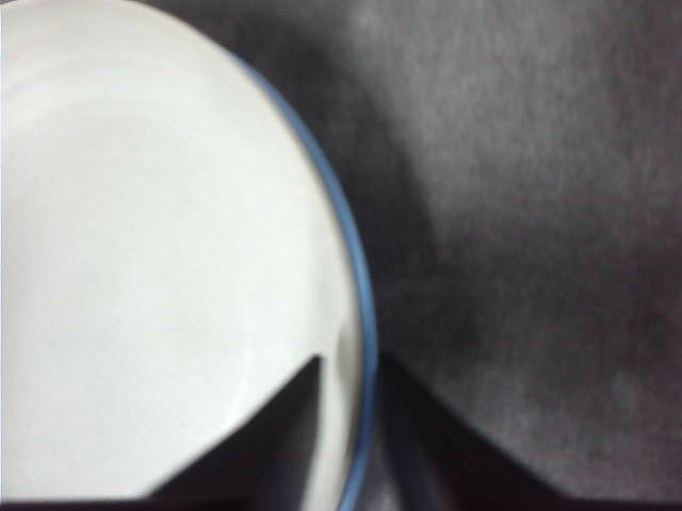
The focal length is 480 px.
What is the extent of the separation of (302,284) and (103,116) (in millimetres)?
94

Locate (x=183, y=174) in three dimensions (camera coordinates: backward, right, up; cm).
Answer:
(-15.9, -5.5, 2.6)

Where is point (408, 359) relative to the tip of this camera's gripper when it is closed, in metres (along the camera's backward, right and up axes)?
(-0.014, 0.016, -0.001)

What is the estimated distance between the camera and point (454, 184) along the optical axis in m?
0.136

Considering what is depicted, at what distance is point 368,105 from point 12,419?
16.8 centimetres

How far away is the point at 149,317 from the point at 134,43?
0.294ft

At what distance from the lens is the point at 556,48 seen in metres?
0.128

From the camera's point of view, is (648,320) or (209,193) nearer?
(648,320)

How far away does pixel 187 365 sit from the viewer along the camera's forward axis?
156 millimetres

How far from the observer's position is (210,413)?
152 millimetres

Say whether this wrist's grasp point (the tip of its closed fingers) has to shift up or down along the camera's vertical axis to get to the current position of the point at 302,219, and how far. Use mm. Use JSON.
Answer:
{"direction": "up", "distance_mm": 40}

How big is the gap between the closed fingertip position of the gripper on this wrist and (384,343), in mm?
20

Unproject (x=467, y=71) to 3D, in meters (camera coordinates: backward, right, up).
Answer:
(-0.136, 0.033, 0.052)

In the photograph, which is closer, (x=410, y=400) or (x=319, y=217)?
(x=410, y=400)

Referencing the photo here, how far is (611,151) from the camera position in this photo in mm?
122

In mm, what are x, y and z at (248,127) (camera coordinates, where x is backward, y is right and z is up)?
(-149, -31, 39)

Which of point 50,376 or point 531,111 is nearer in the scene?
point 531,111

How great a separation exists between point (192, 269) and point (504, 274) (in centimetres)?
9.7

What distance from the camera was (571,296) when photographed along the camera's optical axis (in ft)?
0.404

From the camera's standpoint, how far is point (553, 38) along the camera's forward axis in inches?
5.05

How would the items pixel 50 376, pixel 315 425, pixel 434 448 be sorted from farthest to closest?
pixel 50 376 > pixel 315 425 > pixel 434 448

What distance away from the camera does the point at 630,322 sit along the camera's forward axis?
0.388ft

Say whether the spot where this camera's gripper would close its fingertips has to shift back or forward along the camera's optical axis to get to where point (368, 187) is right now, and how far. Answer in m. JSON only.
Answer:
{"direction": "forward", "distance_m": 0.022}

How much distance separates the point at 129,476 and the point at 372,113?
0.141m

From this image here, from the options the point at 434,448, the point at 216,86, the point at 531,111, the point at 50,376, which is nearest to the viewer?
the point at 434,448

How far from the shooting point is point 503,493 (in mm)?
67

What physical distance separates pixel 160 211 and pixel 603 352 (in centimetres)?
13.9
